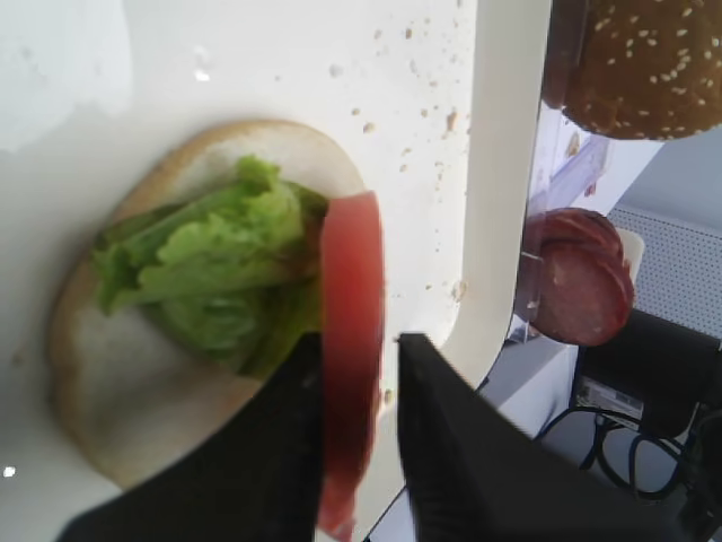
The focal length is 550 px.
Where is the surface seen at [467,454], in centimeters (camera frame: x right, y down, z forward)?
(1.3, 2.7, 7.1)

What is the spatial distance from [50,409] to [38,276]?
0.099ft

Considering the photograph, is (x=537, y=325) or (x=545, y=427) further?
(x=545, y=427)

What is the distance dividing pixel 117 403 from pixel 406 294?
5.32 inches

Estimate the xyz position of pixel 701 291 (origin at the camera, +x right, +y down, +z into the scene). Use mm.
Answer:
(894, 125, 1472)

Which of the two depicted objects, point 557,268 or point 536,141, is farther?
point 557,268

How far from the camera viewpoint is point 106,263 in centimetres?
9.3

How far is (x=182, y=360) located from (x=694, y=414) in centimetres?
43.0

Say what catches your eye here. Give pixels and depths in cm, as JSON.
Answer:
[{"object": "slice", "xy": [349, 350], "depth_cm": 10.2}]

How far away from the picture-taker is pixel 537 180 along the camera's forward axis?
23.4 cm

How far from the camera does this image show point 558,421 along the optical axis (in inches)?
19.36

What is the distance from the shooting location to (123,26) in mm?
101

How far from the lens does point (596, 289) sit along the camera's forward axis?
0.25 m

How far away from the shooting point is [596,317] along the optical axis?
25.8cm

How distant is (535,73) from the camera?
204 millimetres

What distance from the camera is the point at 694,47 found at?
18.4cm

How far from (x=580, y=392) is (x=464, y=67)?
365 millimetres

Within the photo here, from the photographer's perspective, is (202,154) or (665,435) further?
(665,435)
